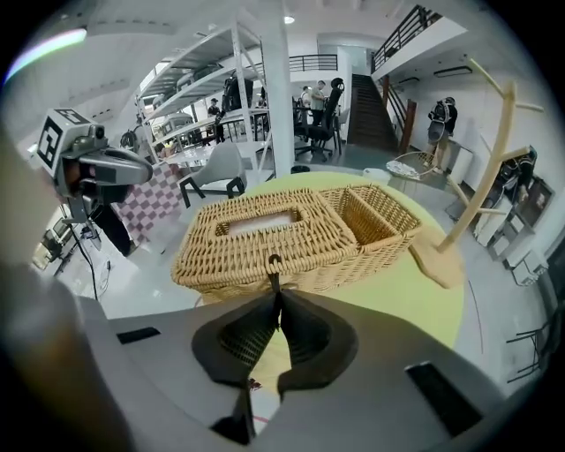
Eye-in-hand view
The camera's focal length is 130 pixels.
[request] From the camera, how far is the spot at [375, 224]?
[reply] Its depth is about 16.6 centimeters.
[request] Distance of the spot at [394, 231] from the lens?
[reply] Roughly 13.3 centimeters from the viewpoint.
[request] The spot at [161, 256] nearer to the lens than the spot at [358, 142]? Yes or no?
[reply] Yes
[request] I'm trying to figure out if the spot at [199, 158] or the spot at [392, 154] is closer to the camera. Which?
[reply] The spot at [199, 158] is closer.
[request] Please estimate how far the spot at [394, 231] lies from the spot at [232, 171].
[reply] About 100.9 centimeters apart.
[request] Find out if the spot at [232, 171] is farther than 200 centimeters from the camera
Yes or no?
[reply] No
